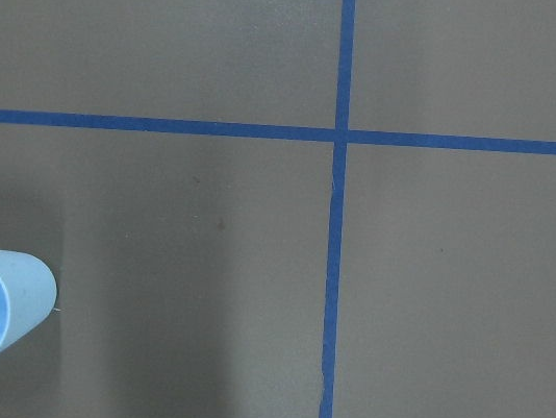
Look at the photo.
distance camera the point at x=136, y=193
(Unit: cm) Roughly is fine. 37 cm from the camera.
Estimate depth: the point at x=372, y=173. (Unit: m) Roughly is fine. That's 0.37 m.
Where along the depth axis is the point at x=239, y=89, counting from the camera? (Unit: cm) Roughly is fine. Somewhere near 37 cm.
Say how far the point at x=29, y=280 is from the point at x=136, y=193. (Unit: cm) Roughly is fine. Estimated: 10 cm.
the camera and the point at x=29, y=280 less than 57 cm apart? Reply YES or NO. YES
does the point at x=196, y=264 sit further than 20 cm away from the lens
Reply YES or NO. YES
